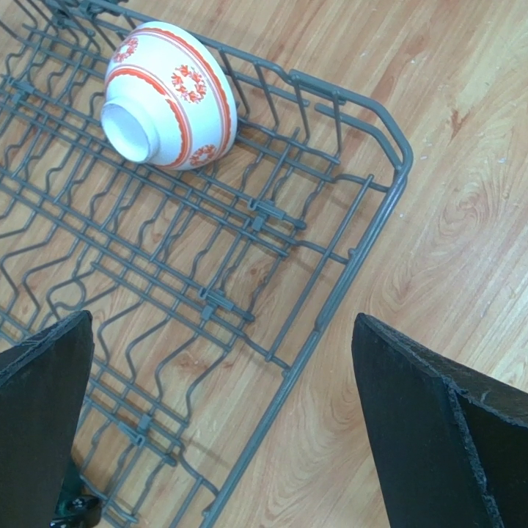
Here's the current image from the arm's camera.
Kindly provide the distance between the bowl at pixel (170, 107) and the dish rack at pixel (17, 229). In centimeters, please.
About 22.8 centimetres
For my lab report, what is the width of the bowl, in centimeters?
About 9.5 centimetres
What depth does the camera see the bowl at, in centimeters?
About 32.3 centimetres
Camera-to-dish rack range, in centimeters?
About 46.2 centimetres
